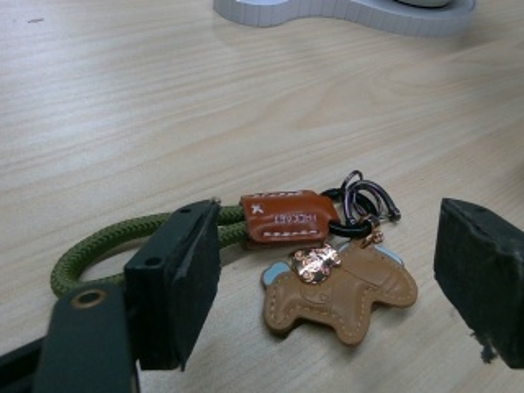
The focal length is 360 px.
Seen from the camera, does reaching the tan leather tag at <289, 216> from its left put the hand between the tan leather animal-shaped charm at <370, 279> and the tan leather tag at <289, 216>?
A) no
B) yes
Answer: A) no
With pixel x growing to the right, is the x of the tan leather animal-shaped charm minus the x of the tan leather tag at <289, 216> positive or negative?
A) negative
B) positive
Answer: B) positive
